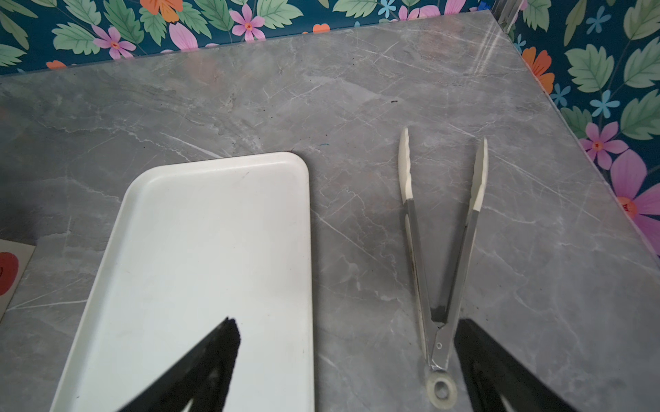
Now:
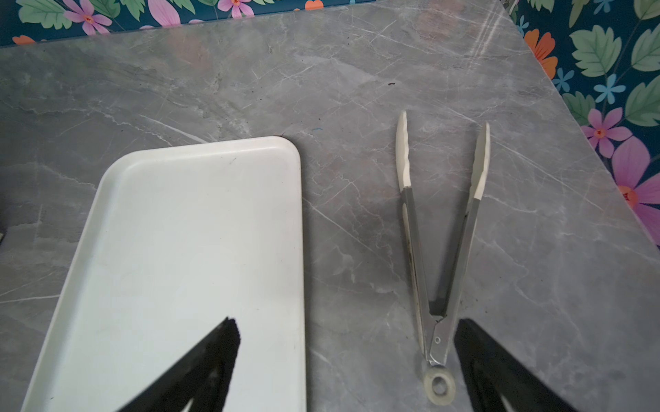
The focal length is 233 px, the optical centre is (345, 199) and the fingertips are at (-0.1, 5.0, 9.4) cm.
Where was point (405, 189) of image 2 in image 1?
[408, 201]
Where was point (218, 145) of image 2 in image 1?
[232, 160]
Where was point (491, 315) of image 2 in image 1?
[491, 322]
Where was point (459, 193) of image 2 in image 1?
[459, 205]
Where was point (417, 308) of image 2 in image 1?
[419, 315]
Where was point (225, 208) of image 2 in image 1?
[238, 220]
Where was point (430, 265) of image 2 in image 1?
[431, 273]
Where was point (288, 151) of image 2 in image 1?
[297, 165]
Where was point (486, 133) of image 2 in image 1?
[484, 147]
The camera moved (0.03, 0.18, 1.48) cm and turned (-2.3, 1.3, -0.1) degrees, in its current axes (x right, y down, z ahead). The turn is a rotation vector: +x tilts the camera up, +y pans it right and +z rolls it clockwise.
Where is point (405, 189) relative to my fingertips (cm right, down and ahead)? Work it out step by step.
Match in image 1: (408, 201)
Lens distortion: small
Corrected for the turn = (408, 201) rotated by (2.3, -1.3, 0.1) degrees = (402, 192)
Disparity in x = 402 - 405 = -3 px, too small to triangulate
Estimated depth ≈ 23.6 cm
Right of the camera = (x - centre x) × depth / focal length = (405 - 345) × 23.6 / 233 = 6.1 cm
Down from the camera = (y - centre y) × depth / focal length = (189 - 199) × 23.6 / 233 = -1.0 cm
From the fingertips = (right, down, depth) - fingertips = (6.1, -1.0, 23.6) - (-0.1, 5.0, 9.4) = (6.2, -6.0, 14.2) cm
Would the fingertips close on that exact spot? no
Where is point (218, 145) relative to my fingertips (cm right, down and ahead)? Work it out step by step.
Match in image 1: (232, 160)
Lens distortion: small
Corrected for the turn = (232, 160) rotated by (2.3, -1.3, 0.1) degrees = (225, 150)
Disparity in x = 225 - 218 = 7 px, too small to triangulate
Estimated depth ≈ 27.1 cm
Right of the camera ≈ -14.9 cm
Down from the camera ≈ -6.0 cm
From the fingertips = (right, down, depth) - fingertips = (-14.9, -6.0, 27.1) - (-0.1, 5.0, 9.4) = (-14.8, -11.0, 17.7) cm
Would the fingertips close on that exact spot? no
